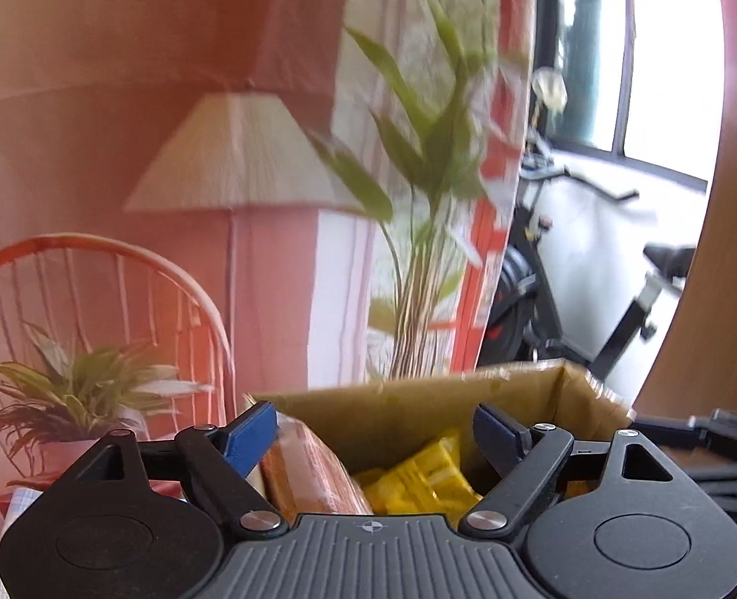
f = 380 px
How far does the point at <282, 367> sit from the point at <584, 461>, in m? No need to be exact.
Approximately 0.46 meters
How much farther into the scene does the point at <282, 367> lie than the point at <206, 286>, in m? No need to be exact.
Approximately 0.11 meters
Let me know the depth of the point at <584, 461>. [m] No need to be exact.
Approximately 0.08 meters
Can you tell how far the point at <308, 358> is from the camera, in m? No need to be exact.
Approximately 0.52 meters
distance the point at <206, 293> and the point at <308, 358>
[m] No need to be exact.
Approximately 0.18 meters
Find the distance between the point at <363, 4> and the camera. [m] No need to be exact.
Approximately 0.35 meters
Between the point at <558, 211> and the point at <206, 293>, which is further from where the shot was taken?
The point at <558, 211>
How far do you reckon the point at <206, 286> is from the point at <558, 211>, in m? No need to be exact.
Approximately 1.36 meters
